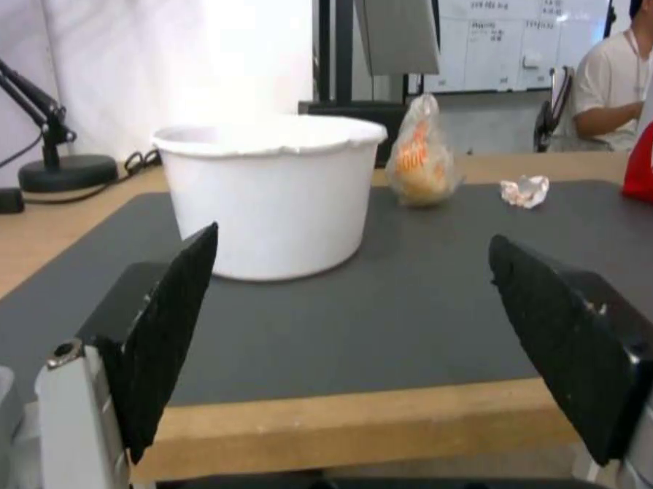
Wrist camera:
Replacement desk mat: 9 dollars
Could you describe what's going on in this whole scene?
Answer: A gripper with two black fingers faces a wooden table covered by a dark grey mat. On the table are a white tub, a knotted clear plastic bag with orange printing, a small crumpled whitish piece and part of something red at the right edge. Behind it are a whiteboard with writing and a person in a light-coloured shirt.
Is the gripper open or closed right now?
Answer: It's open.
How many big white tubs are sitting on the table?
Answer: There is one big white tub on the table.
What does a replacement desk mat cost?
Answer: 9 dollars
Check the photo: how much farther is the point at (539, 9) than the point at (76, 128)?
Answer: 79.5 inches
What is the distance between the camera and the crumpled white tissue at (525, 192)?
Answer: 18.7 inches
